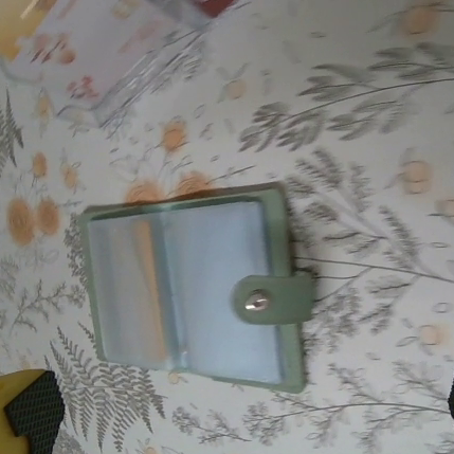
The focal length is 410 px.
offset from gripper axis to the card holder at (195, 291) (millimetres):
31 to the left and 57 down
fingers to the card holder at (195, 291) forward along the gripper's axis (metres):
0.124
